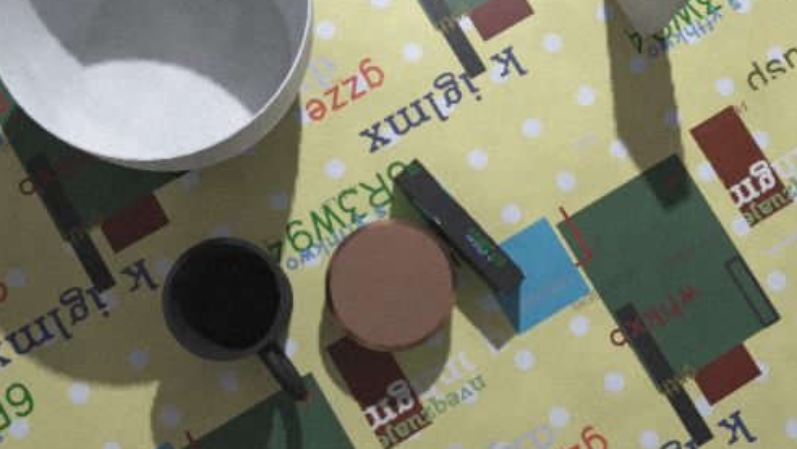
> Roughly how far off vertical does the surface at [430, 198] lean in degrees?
Approximately 89°.
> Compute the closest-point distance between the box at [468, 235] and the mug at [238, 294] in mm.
Approximately 92 mm.
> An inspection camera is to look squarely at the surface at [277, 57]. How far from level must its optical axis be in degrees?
Approximately 90°.
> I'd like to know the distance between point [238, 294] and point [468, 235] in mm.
Approximately 157 mm.
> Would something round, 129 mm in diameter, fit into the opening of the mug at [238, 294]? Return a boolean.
False
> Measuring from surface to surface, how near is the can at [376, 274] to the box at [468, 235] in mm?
Approximately 5 mm.
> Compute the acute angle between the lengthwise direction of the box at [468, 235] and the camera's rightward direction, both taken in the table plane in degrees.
Approximately 47°.
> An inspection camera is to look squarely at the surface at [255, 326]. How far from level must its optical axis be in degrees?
Approximately 90°.
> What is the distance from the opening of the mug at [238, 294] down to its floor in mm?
Approximately 59 mm.
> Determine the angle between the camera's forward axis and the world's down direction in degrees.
Approximately 6°.
